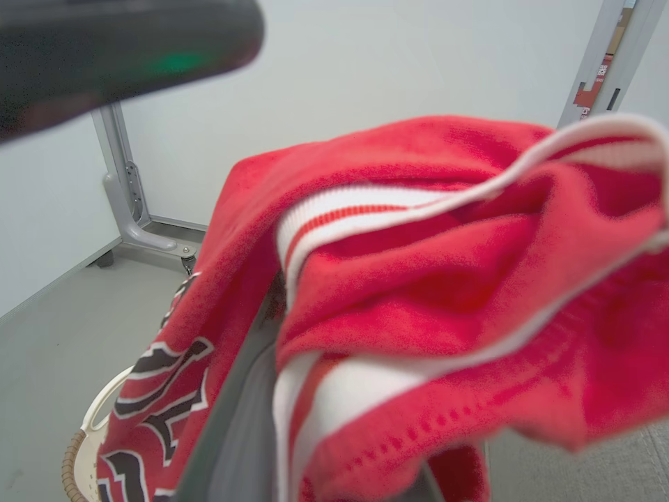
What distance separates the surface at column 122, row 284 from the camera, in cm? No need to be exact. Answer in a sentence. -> From where the picture was taken, the surface at column 122, row 284 is about 81 centimeters away.
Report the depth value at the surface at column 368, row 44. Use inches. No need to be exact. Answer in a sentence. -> Looking through the camera, the surface at column 368, row 44 is about 25 inches away.
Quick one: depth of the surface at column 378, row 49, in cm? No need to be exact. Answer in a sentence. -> The range from the camera to the surface at column 378, row 49 is 63 centimeters.
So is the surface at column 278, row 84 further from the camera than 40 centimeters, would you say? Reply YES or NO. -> YES
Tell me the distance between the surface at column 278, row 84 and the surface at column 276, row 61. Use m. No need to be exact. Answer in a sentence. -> As the crow flies, the surface at column 278, row 84 to the surface at column 276, row 61 is 0.04 meters.
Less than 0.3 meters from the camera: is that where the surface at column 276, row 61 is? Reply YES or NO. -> NO
